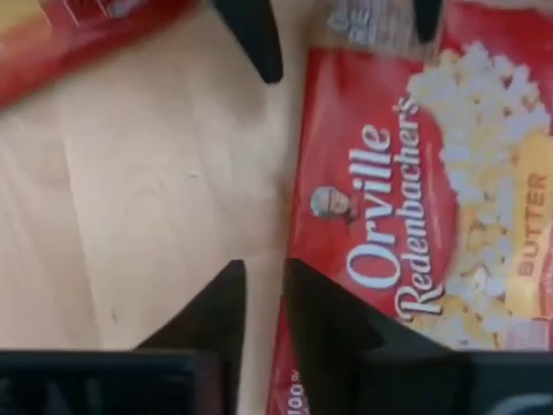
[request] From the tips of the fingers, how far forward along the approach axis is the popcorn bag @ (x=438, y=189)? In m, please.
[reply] About 0.030 m
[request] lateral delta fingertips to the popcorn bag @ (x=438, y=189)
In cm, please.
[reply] Right 6.4 cm
